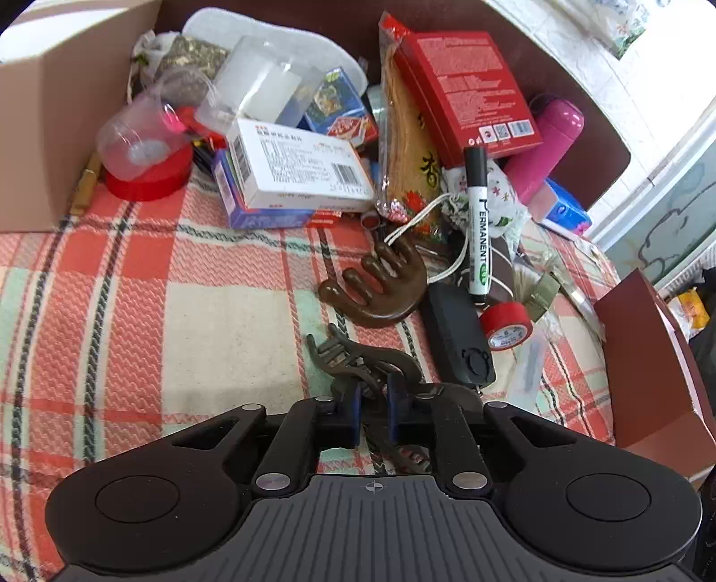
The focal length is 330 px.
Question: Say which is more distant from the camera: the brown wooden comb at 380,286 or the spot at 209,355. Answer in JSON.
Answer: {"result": "brown wooden comb at 380,286"}

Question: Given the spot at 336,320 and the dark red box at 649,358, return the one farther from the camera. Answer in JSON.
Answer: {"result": "dark red box at 649,358"}

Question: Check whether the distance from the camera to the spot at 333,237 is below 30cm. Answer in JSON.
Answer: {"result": true}

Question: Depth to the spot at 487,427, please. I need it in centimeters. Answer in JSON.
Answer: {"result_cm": 8.7}

